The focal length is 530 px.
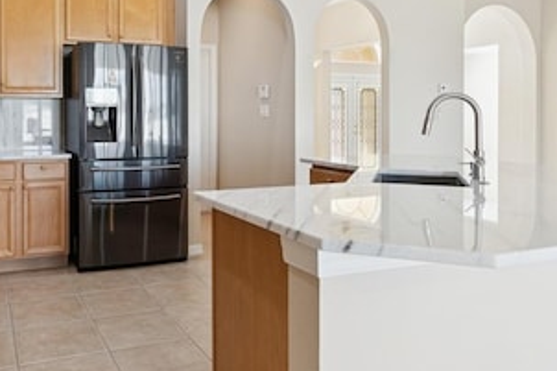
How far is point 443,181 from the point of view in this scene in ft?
9.81

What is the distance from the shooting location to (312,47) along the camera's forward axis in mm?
4850

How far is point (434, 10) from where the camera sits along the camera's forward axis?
17.8 feet

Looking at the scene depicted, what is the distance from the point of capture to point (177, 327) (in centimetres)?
314

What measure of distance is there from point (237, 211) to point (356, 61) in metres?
6.31

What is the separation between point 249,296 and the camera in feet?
6.17

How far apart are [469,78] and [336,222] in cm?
876

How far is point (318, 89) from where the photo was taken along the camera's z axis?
7175mm

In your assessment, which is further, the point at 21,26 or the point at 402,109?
the point at 402,109

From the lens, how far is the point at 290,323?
5.26ft

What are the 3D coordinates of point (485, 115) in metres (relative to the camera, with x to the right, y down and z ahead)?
(3.22, -1.19, 9.26)

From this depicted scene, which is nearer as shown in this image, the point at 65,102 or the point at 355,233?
the point at 355,233

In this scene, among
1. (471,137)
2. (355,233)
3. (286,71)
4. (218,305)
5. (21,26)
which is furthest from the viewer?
(471,137)

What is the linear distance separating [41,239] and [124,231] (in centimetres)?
66

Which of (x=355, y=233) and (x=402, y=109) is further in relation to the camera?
(x=402, y=109)

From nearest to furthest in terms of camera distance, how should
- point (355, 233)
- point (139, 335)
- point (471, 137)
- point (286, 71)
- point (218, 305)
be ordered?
point (355, 233) < point (218, 305) < point (139, 335) < point (286, 71) < point (471, 137)

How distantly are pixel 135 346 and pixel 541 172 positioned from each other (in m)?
2.19

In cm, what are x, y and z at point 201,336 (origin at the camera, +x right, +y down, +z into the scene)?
(-45, 83, 304)

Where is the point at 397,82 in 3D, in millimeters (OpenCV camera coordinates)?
(1086, -1006, 5273)

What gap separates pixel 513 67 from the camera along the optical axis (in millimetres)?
8722

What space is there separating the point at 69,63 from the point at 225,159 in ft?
8.19

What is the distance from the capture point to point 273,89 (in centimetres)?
516

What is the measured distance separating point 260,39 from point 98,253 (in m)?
2.73
